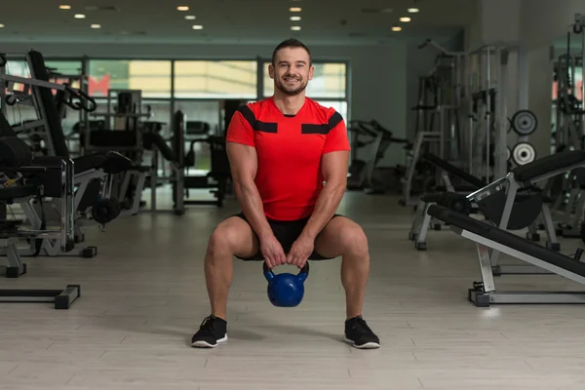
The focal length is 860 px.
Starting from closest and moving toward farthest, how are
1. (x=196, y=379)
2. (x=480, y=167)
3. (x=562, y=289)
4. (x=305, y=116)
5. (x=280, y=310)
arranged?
(x=196, y=379), (x=305, y=116), (x=280, y=310), (x=562, y=289), (x=480, y=167)

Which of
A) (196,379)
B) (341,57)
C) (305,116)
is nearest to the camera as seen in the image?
(196,379)

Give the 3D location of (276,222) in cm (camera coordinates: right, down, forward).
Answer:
(-5, 9, 284)

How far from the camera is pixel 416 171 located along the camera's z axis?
11844 mm

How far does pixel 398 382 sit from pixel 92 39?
13895 millimetres

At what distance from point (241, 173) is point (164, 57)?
13788mm

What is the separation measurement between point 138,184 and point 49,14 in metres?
6.64

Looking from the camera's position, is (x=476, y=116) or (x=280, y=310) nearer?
(x=280, y=310)

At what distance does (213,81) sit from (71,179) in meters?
13.3

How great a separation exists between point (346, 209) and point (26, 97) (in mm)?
4283

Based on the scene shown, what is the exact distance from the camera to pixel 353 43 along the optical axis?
1587 cm

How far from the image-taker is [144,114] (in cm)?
917

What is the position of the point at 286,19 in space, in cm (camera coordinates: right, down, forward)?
(-9, -257, 1258)

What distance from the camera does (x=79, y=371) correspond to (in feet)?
8.04

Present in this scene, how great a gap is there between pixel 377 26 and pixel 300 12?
2.15m

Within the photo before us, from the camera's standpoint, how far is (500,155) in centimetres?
760

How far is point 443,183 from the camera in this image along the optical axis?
26.2ft

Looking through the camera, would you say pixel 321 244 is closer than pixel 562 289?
Yes

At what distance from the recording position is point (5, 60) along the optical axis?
5.11m

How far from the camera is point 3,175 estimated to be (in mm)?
4195

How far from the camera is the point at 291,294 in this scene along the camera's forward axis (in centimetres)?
262

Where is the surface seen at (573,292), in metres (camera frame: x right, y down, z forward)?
(1.17, 0.41, 3.55)

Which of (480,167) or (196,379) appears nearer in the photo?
(196,379)
